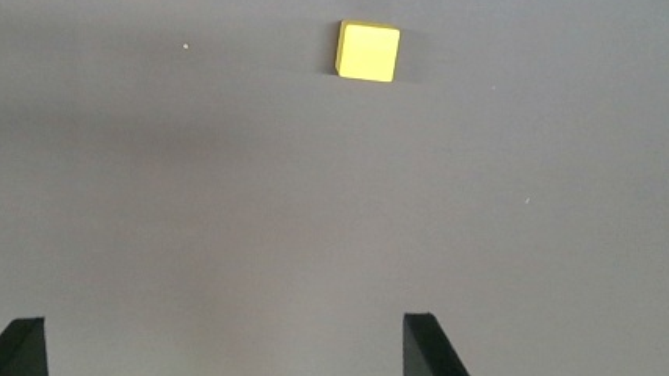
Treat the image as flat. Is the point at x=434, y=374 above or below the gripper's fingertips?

below

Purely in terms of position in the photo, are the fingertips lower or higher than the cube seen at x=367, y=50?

lower

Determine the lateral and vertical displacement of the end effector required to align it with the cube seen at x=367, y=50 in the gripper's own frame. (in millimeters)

108 to the right / 64 up

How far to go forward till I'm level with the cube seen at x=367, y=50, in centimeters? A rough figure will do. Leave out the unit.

40

